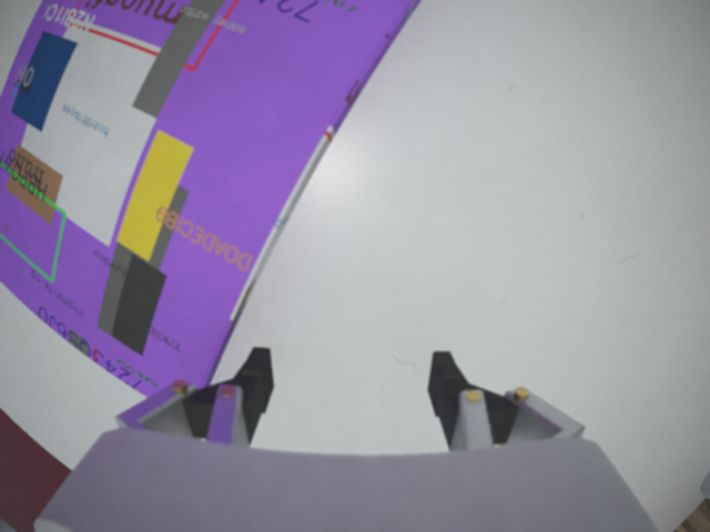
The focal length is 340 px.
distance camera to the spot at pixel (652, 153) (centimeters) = 10.6
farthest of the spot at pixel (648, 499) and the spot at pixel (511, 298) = spot at pixel (648, 499)
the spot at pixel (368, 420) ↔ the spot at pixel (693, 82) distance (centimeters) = 23.2
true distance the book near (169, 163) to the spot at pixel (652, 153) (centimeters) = 18.6
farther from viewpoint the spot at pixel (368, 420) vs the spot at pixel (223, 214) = spot at pixel (368, 420)
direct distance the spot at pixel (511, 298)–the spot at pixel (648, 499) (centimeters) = 29.0
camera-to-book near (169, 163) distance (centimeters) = 8.6
